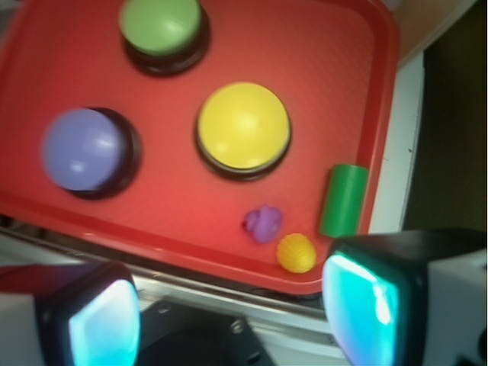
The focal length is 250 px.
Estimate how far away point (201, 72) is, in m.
0.240
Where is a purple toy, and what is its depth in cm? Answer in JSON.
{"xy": [264, 223], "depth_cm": 20.4}
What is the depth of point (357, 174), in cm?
20.2
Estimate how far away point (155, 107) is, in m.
0.237
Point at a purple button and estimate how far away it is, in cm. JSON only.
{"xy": [82, 148], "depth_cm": 20.1}
